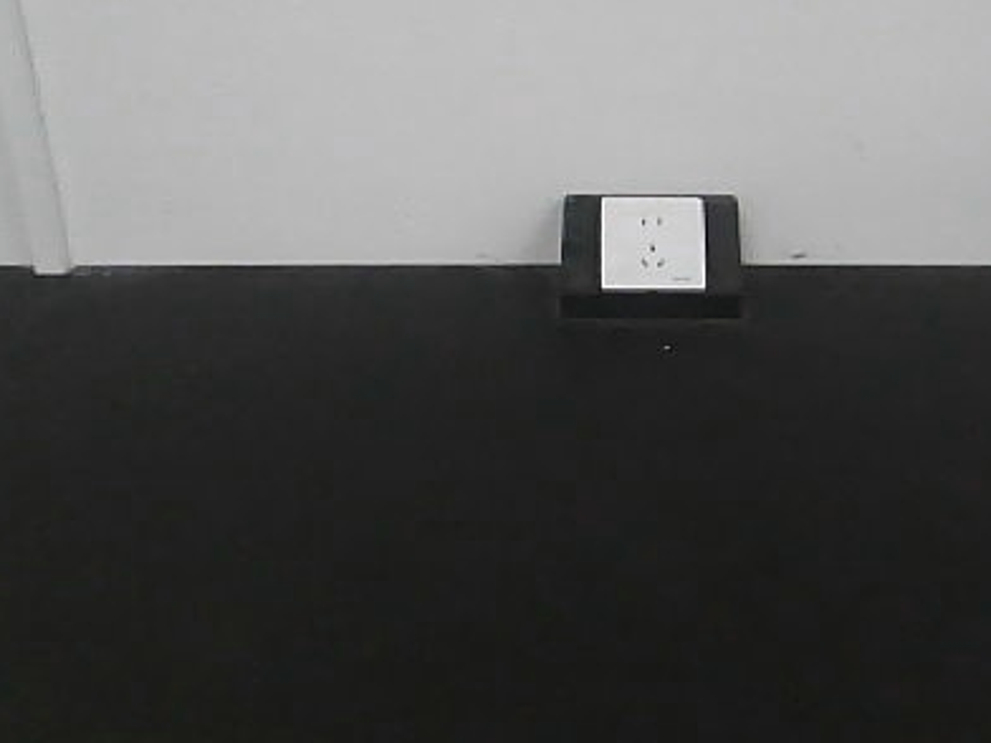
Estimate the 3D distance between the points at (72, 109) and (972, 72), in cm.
73.8
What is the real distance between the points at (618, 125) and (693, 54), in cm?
8.6
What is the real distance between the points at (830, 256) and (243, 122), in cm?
50.6
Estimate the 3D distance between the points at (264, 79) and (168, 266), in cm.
20.0
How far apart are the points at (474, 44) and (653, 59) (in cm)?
14.5
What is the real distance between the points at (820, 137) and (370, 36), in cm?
37.6
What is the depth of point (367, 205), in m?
1.055
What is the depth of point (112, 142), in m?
1.037
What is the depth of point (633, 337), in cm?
98.1
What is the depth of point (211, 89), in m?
1.012
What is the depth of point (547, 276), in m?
1.070
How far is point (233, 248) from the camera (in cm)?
107.0
